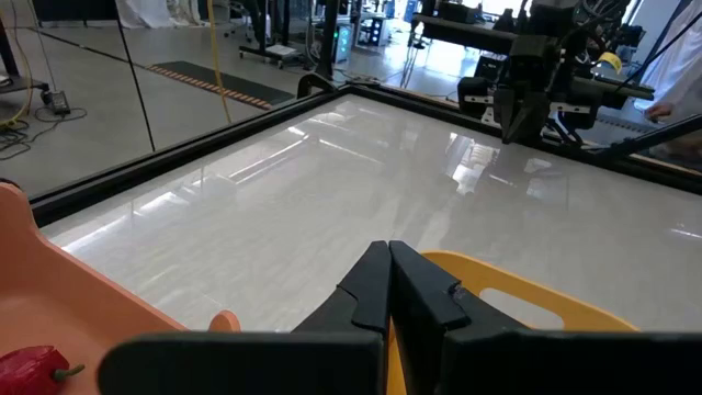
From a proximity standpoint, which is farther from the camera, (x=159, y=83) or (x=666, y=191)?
(x=159, y=83)

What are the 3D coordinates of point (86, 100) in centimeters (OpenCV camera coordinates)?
(-188.5, -70.8, 247.2)

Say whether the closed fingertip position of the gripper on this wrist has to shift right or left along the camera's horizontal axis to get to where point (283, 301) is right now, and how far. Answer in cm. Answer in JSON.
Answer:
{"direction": "left", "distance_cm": 6.1}

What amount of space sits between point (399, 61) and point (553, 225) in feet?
12.819

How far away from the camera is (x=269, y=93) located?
3.026 metres

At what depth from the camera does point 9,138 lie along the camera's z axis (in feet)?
6.422

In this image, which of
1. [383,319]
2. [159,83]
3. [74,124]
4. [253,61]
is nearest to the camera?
[383,319]

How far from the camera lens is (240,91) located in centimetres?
296.6

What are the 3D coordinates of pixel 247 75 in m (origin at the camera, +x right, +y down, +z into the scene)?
(-1.011, -1.192, 3.355)

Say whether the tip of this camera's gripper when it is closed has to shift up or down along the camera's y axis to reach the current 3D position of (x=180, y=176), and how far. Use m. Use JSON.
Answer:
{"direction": "up", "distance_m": 0.045}

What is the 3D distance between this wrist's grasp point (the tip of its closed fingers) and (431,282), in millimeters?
33

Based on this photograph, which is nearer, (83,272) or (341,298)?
(341,298)

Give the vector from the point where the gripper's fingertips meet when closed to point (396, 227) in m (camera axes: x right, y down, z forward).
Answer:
(0.034, 0.009, 0.259)

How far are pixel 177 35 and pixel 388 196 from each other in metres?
4.854

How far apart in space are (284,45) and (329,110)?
392.0 centimetres

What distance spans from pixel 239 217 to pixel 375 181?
0.558ft

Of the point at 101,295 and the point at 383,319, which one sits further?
the point at 101,295

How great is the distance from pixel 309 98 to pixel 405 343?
675mm

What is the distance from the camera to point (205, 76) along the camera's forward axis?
3175mm

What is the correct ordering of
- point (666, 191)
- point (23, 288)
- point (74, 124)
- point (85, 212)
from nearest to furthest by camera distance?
point (23, 288) < point (85, 212) < point (666, 191) < point (74, 124)

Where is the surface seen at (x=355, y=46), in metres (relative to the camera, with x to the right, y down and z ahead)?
(0.023, -1.881, 4.319)

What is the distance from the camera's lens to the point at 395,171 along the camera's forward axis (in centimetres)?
46.5

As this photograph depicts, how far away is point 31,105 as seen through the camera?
2.301 metres

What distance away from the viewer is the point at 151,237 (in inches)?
11.35

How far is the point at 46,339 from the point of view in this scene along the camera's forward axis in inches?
8.04

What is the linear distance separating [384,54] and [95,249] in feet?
14.285

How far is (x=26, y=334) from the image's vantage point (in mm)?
205
